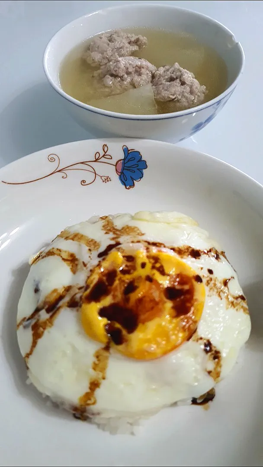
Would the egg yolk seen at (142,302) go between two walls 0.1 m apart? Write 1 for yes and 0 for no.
1
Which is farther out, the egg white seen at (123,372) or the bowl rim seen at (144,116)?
It's the bowl rim.
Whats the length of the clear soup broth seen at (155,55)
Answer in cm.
It comes to about 11 cm.
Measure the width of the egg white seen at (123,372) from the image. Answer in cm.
Probably around 11 cm.
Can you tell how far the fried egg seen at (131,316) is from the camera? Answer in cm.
23 cm from the camera.
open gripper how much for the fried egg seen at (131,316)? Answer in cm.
Somewhere near 11 cm.
